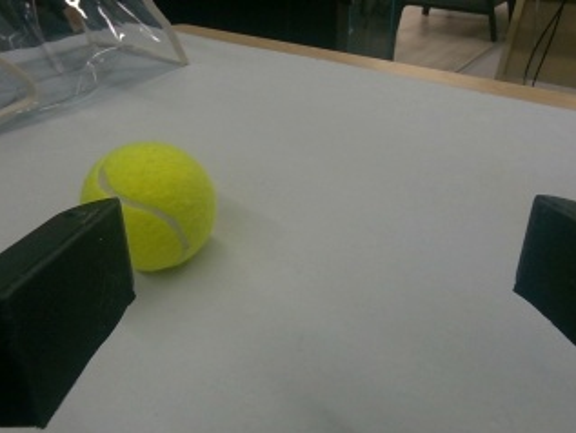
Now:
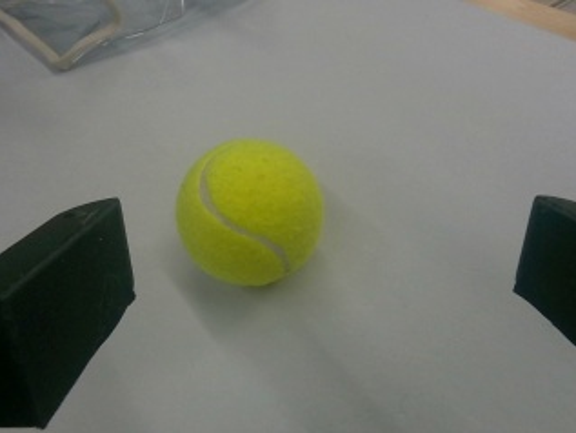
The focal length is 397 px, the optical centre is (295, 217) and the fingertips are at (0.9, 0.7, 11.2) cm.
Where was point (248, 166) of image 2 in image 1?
[139, 154]
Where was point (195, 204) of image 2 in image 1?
[94, 190]
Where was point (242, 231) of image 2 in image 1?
[136, 206]
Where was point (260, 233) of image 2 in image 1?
[152, 205]
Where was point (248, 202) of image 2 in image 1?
[139, 180]
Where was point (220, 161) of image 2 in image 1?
[116, 154]
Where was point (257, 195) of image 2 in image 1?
[147, 174]
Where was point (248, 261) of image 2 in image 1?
[144, 233]
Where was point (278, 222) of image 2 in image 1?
[169, 195]
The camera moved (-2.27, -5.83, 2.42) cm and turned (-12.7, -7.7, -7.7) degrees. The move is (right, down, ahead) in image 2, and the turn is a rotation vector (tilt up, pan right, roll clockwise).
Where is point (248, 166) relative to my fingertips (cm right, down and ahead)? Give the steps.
Same point in image 1: (139, 154)
Lens distortion: small
Corrected for the turn = (139, 154) rotated by (12.7, 7.7, 7.7) degrees = (206, 46)
Parallax in y = 46 - 166 = -120 px
Pixels from centre = 46 - 217 = -171 px
Depth = (focal length * move down - pixels from centre * move ahead) / parallax = (397 * (-5.83) - (-171) * 2.42) / (-120) = (-2314.51 - (-413.82)) / (-120) = -1900.69 / (-120) = 15.8 cm
Right of the camera = (x - centre x) * depth / focal length = (248 - 295) * 15.8 / 397 = -1.9 cm
Down from the camera = (y - centre y) * depth / focal length = (166 - 217) * 15.8 / 397 = -2.0 cm
Offset = (right, down, depth) - fingertips = (-1.9, -2.0, 15.8) - (0.9, 0.7, 11.2) = (-2.8, -2.7, 4.6) cm
Between the fingers? no
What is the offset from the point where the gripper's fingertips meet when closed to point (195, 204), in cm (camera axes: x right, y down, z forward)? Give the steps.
Same point in image 1: (94, 190)
Lens distortion: small
Corrected for the turn = (94, 190) rotated by (12.7, 7.7, 7.7) degrees = (161, 80)
Parallax in y = 80 - 204 = -124 px
Pixels from centre = 80 - 217 = -137 px
Depth = (focal length * move down - pixels from centre * move ahead) / parallax = (397 * (-5.83) - (-137) * 2.42) / (-124) = (-2314.51 - (-331.54)) / (-124) = -1982.97 / (-124) = 16.0 cm
Right of the camera = (x - centre x) * depth / focal length = (195 - 295) * 16.0 / 397 = -4.0 cm
Down from the camera = (y - centre y) * depth / focal length = (204 - 217) * 16.0 / 397 = -0.5 cm
Offset = (right, down, depth) - fingertips = (-4.0, -0.5, 16.0) - (0.9, 0.7, 11.2) = (-4.9, -1.2, 4.8) cm
Between the fingers? no
